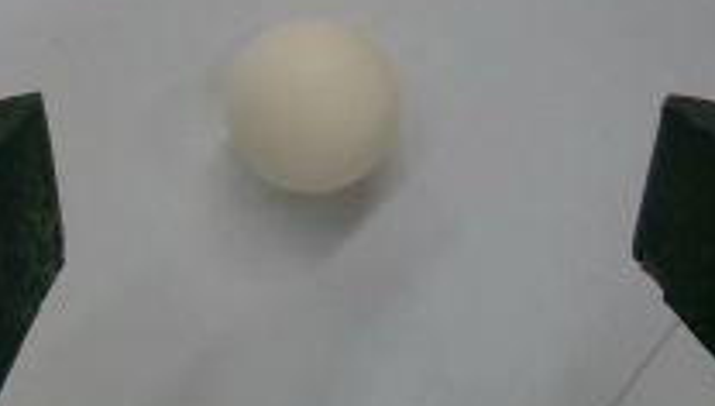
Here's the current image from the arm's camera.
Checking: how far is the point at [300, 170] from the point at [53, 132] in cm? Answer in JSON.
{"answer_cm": 6.7}
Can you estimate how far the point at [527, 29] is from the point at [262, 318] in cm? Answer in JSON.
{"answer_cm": 11.5}
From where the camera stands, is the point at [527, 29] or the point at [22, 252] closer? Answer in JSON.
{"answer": "point at [22, 252]"}
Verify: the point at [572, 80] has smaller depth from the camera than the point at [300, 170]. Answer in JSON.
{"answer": false}
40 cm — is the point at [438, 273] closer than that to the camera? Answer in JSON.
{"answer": true}
